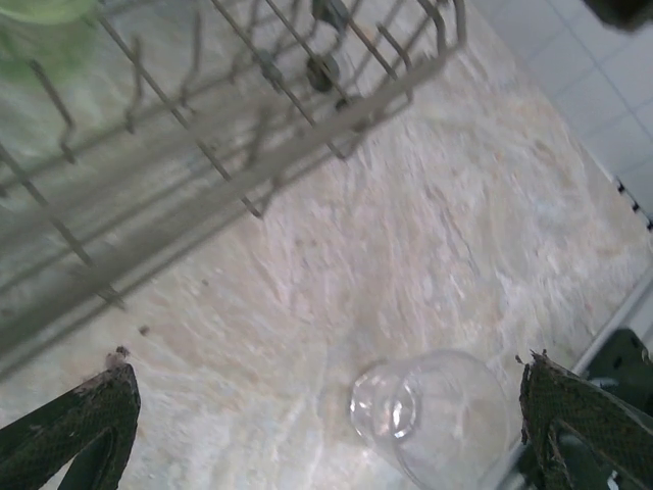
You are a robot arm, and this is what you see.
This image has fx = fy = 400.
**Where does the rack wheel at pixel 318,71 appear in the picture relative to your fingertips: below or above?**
above

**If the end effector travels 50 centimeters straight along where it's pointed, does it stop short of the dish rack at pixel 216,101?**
no

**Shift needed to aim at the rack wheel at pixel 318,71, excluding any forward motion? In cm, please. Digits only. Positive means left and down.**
+0.9, -4.8

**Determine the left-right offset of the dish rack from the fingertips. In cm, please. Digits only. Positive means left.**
+9.7

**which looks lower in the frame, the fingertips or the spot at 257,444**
the spot at 257,444

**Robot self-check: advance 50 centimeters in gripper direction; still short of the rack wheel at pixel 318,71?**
no

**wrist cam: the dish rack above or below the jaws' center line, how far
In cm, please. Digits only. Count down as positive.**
-2.6

